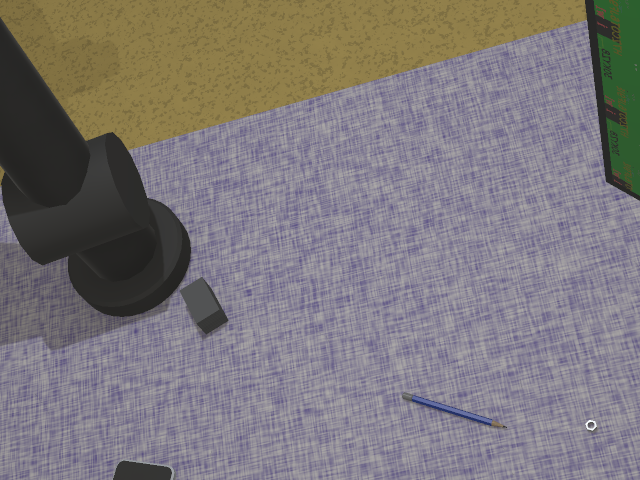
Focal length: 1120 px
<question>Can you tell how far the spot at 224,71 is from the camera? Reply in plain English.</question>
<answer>2.67 meters or so.</answer>
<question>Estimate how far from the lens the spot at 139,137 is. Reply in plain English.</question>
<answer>Close to 2.64 meters.</answer>
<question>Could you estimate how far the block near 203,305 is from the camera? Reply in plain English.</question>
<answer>1.24 meters.</answer>
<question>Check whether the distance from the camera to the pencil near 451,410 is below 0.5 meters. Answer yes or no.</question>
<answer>No.</answer>
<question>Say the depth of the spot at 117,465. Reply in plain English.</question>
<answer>I'd estimate 1.19 meters.</answer>
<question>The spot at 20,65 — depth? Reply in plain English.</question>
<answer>It's roughly 1.05 meters from the lens.</answer>
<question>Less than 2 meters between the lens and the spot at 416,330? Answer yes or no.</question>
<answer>Yes.</answer>
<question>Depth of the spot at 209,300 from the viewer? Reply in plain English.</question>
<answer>It's 1.24 meters away.</answer>
